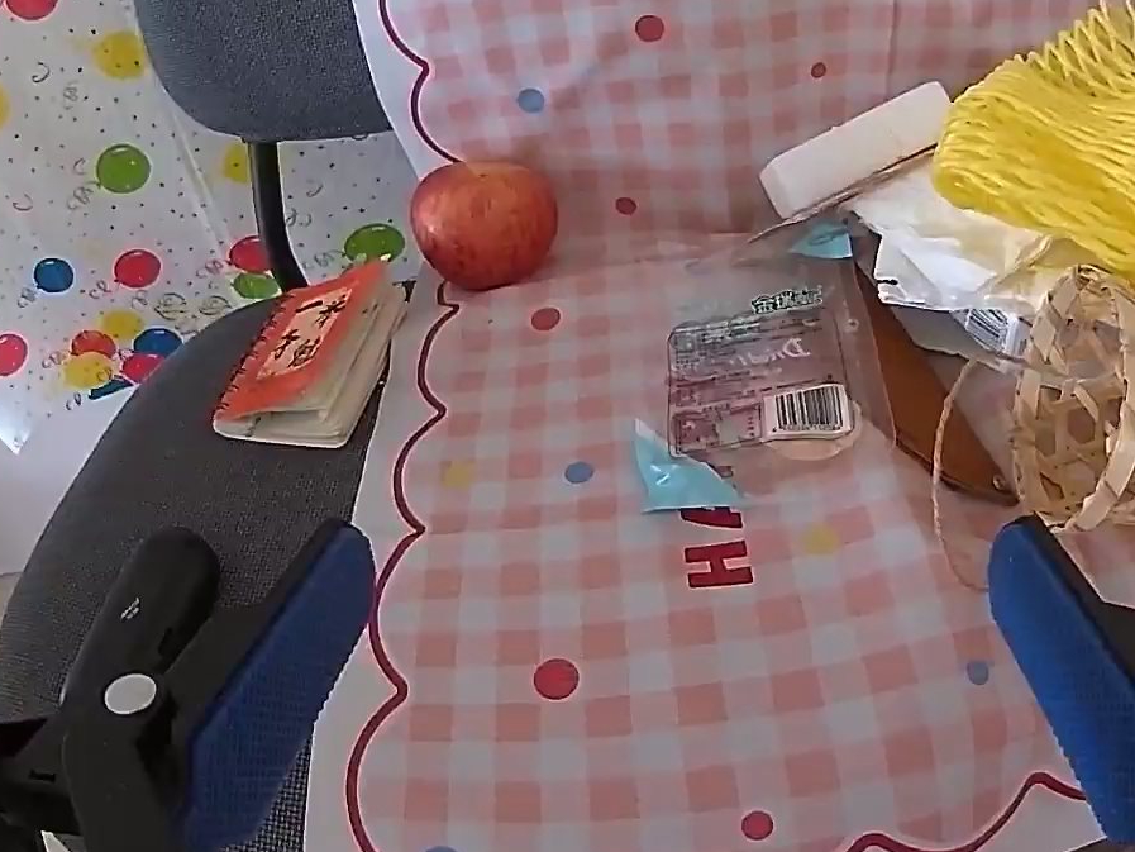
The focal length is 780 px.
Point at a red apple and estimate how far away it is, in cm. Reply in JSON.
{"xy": [485, 224], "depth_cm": 39.8}
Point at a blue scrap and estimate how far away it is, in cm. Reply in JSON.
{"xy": [672, 471], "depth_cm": 30.1}
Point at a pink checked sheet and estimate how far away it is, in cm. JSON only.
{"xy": [672, 715], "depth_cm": 22.7}
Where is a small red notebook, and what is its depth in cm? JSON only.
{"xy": [318, 370], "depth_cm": 32.7}
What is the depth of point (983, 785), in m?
0.201
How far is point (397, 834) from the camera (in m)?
0.196
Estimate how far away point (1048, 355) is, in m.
0.288
